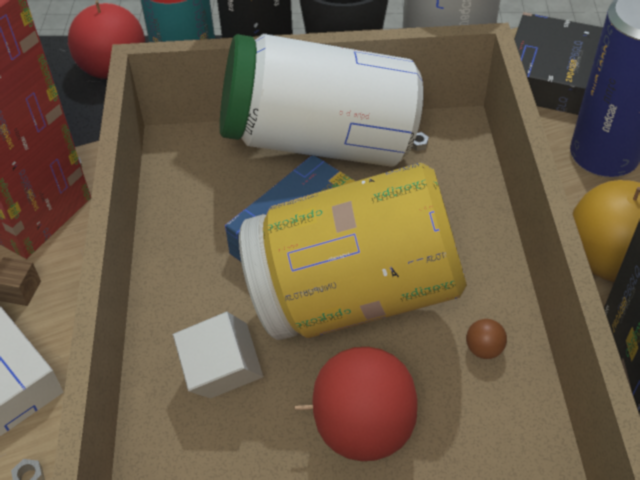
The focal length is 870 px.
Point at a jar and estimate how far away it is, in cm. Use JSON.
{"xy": [320, 100], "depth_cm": 58.4}
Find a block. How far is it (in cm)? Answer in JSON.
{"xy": [18, 281], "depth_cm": 58.1}
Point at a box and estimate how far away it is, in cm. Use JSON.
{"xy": [557, 59], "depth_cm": 70.5}
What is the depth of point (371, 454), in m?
0.481
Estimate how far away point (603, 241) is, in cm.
55.9
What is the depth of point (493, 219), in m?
0.632
